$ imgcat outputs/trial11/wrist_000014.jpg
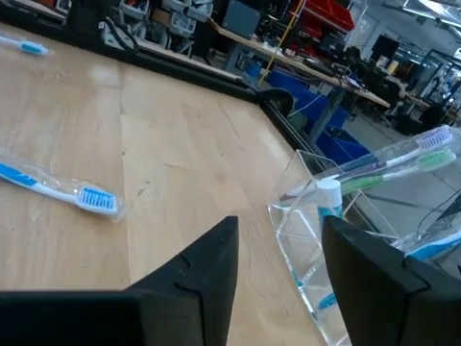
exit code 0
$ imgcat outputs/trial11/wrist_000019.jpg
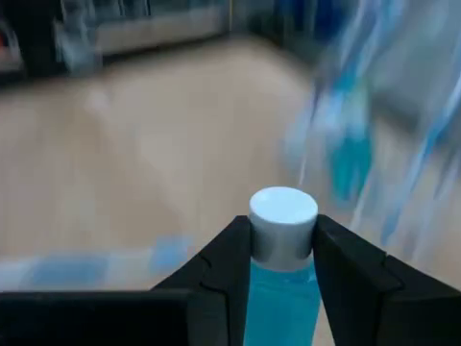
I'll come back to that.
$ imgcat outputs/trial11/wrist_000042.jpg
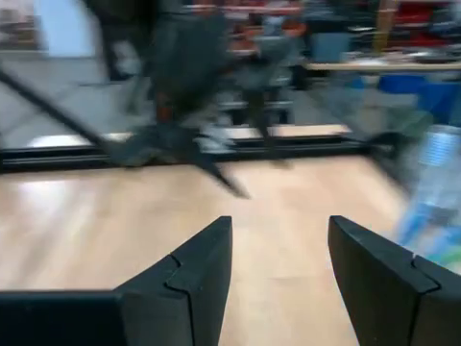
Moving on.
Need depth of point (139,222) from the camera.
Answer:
~1.5 feet.
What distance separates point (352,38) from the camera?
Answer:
~7.3 feet.
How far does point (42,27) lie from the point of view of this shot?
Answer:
~15.5 feet.
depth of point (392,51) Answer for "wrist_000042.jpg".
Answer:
~7.9 feet.
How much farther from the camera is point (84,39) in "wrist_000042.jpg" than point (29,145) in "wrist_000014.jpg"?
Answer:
14.9 feet.
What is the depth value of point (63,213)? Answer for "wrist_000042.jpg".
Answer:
~1.6 feet.
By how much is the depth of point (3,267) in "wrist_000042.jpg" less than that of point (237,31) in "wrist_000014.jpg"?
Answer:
5.7 feet.
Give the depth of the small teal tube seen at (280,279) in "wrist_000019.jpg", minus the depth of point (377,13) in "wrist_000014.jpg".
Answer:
-14.1 feet.
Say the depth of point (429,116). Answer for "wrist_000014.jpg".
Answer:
~14.9 feet.
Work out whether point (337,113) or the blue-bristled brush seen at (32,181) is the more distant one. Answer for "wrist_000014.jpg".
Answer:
Point (337,113).
